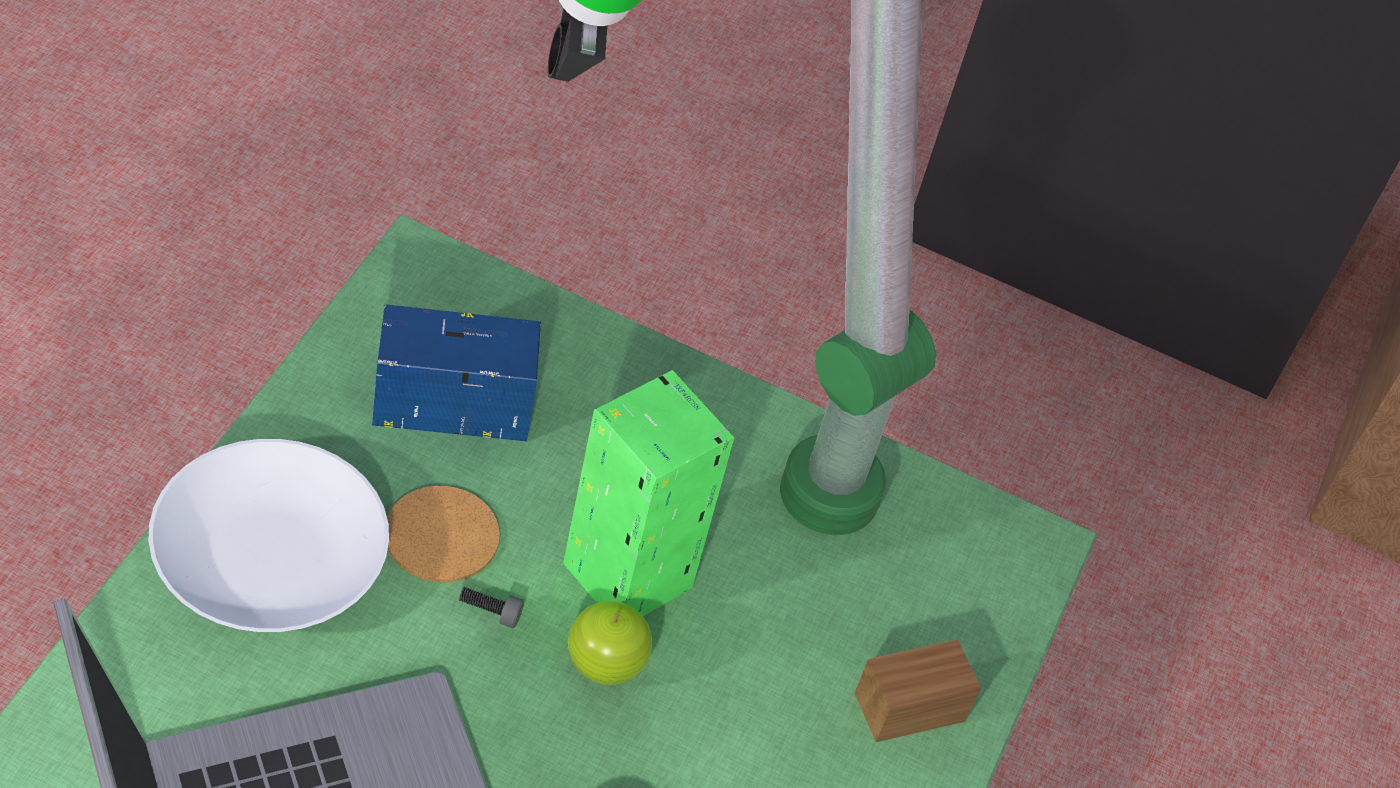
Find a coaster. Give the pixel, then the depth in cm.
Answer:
(442, 534), 176.6 cm

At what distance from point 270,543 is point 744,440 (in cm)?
39.3

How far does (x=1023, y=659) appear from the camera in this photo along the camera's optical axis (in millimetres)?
1785

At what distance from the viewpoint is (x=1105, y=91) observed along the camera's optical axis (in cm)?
264.8

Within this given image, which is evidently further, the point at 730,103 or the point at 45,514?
the point at 730,103

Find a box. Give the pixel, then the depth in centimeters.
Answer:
[456,373], 177.4 centimeters

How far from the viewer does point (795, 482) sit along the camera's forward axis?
5.953 ft

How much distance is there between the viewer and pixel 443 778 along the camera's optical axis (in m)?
1.626

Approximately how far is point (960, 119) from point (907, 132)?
1.215 metres

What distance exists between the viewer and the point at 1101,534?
8.840 feet

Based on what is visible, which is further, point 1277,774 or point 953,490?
point 1277,774

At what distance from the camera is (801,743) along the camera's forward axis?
5.595 feet

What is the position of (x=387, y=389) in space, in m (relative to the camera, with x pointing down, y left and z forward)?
(-0.003, 0.242, 1.790)

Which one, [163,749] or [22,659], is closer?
[163,749]

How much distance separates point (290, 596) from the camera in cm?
170.9

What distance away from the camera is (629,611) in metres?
1.690

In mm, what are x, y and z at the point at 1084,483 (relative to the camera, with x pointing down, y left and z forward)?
(106, -456, 2739)

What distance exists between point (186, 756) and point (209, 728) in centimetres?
2.7

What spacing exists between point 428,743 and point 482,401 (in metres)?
0.291
